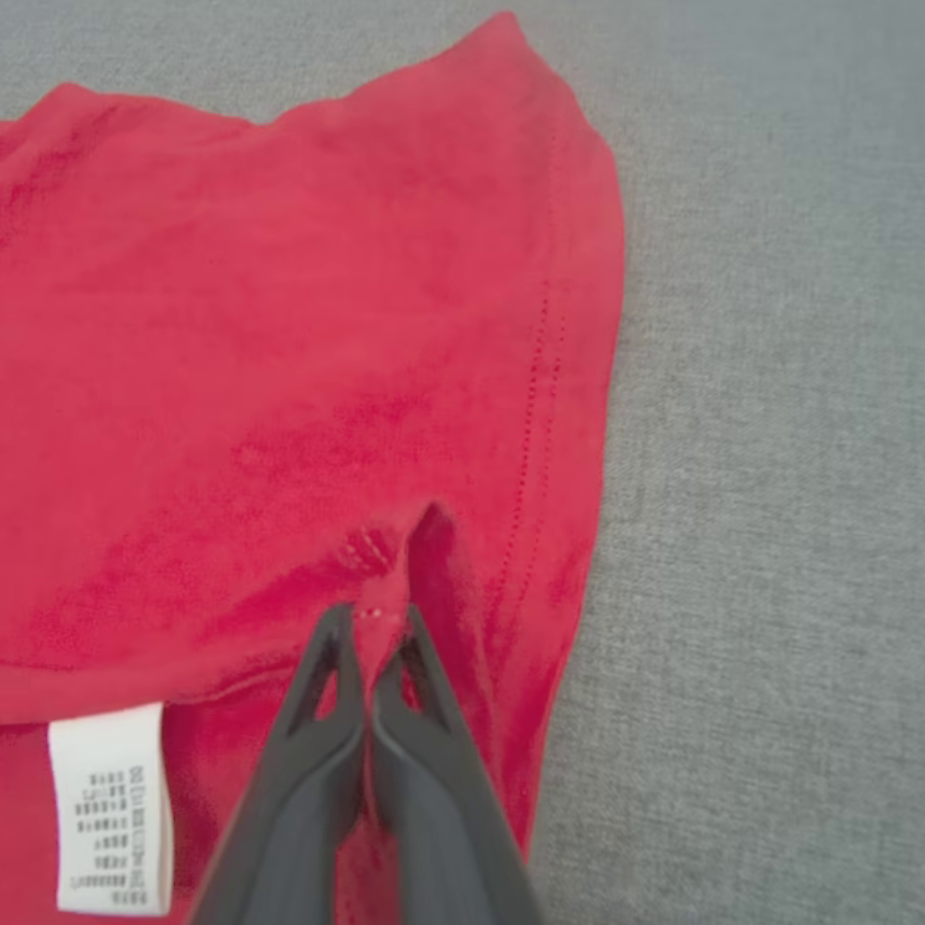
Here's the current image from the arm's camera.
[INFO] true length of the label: 1.3 inches.
